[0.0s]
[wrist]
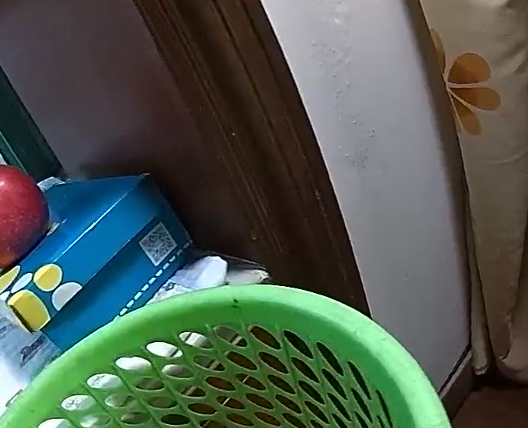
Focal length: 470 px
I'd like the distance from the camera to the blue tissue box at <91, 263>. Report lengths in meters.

~0.348 m

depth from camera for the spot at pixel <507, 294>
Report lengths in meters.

~0.661 m

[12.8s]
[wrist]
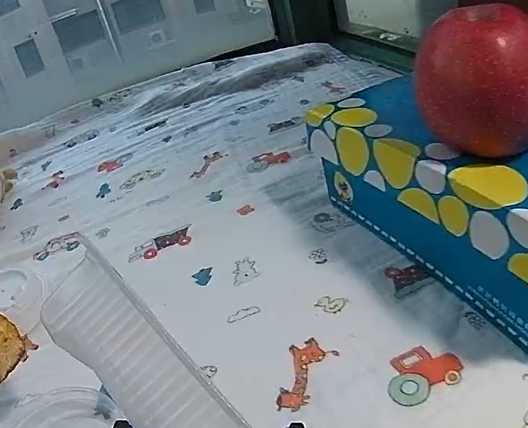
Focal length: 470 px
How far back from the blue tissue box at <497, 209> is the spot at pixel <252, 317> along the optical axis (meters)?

~0.089 m

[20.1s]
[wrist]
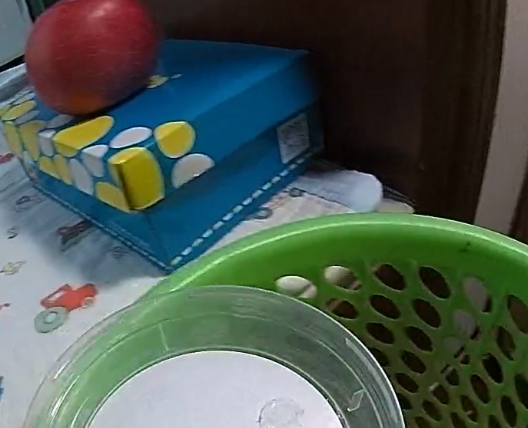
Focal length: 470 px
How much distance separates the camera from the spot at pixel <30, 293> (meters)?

~0.290 m

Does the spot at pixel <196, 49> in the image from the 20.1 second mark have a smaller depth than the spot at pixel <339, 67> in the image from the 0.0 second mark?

Yep

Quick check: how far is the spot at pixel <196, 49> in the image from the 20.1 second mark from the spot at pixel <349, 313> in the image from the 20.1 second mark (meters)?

~0.230 m

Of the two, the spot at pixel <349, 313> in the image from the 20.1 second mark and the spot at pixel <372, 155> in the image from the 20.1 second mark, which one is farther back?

The spot at pixel <372, 155> in the image from the 20.1 second mark

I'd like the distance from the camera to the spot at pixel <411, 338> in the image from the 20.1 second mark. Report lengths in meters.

~0.247 m

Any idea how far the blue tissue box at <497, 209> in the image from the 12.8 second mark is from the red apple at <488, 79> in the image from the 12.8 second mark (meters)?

~0.064 m

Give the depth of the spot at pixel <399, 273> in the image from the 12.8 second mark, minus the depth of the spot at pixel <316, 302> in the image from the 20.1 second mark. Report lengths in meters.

0.075 m

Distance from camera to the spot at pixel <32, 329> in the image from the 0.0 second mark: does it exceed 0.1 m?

Yep

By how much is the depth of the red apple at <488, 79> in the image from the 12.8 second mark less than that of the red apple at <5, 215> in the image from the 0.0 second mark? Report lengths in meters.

0.140 m

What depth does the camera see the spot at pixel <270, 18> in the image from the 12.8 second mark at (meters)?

~0.821 m

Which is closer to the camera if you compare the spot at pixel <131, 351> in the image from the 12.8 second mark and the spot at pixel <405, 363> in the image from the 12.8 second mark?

The spot at pixel <131, 351> in the image from the 12.8 second mark

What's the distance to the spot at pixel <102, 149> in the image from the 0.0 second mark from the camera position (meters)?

~0.436 m

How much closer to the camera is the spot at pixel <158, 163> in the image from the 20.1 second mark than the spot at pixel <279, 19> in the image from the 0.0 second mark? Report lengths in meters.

0.134 m

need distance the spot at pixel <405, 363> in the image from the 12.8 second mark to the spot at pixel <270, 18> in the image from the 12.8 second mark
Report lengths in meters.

~0.731 m

